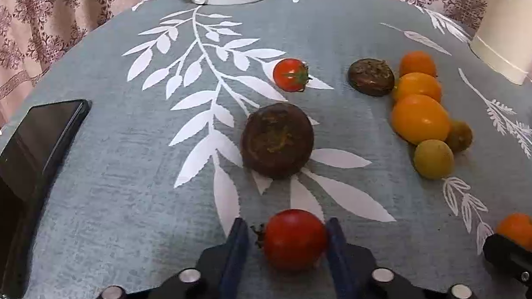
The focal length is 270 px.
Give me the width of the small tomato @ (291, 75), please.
~1.1 in
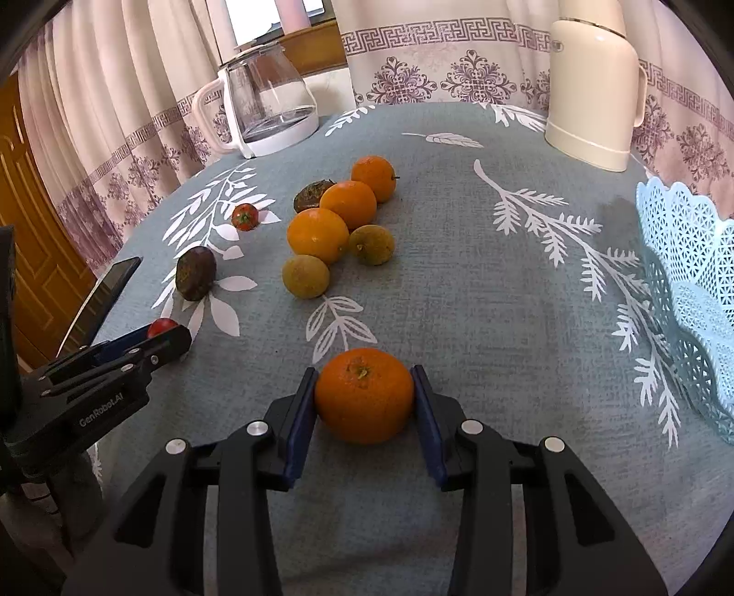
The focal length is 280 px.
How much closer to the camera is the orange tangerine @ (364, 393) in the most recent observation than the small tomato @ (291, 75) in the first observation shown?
3.9 in
